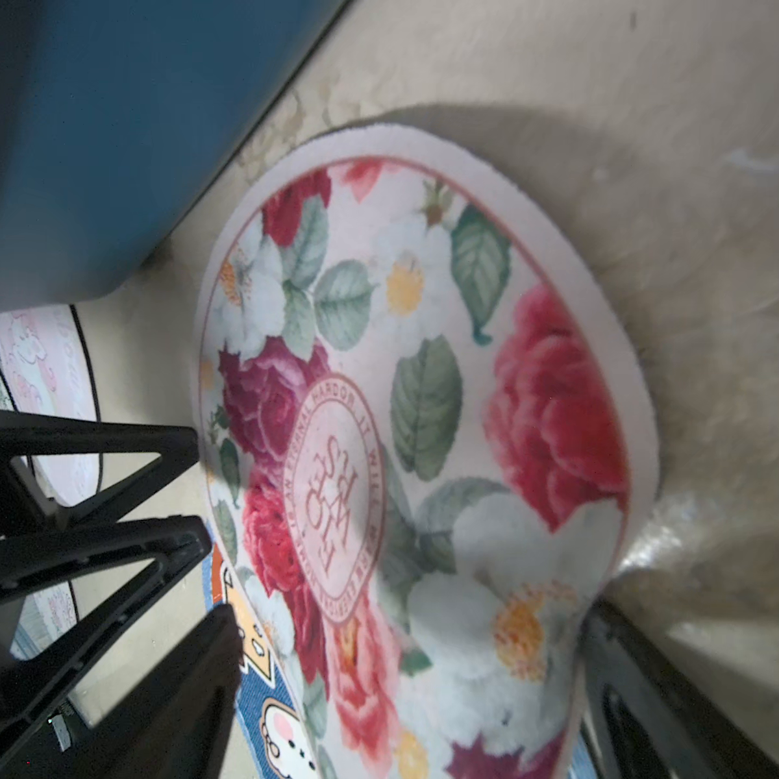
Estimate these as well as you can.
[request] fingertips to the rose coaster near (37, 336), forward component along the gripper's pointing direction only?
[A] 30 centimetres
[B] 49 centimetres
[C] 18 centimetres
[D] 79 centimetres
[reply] [C]
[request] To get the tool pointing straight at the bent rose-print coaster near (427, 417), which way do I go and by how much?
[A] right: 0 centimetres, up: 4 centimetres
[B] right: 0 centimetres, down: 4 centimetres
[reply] [A]
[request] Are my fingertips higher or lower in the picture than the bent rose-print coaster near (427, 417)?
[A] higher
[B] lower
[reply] [B]
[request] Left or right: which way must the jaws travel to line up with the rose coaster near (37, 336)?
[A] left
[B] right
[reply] [A]
